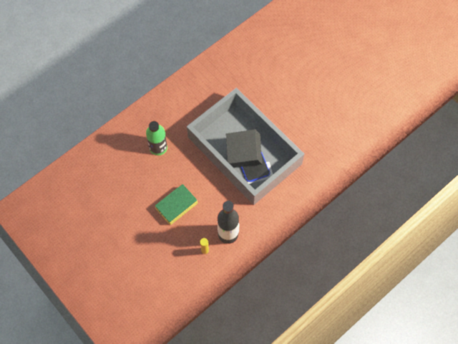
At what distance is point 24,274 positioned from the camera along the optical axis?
2.978 meters

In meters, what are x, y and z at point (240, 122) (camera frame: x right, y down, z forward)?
(0.037, -0.152, 2.262)

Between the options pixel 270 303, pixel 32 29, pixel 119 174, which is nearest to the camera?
pixel 119 174

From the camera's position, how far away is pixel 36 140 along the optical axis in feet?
10.563

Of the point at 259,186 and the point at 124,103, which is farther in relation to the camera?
the point at 124,103

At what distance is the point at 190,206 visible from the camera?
213.4cm

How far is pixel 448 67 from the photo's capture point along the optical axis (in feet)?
7.691

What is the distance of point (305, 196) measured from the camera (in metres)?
2.168

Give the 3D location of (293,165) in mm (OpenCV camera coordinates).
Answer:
(192, -18, 2152)

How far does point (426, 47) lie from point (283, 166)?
673 millimetres

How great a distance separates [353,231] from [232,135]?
109.1 centimetres

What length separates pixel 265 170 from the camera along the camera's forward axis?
7.179 ft

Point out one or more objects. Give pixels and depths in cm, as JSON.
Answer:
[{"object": "box", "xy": [244, 148], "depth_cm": 213.9}, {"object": "bottle", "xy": [227, 223], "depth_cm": 196.8}]

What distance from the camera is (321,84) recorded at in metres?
2.320

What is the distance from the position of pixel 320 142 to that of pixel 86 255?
2.561 ft

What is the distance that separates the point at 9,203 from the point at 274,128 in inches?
32.20

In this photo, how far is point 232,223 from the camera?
6.462 ft

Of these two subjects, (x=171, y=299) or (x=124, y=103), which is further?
(x=124, y=103)
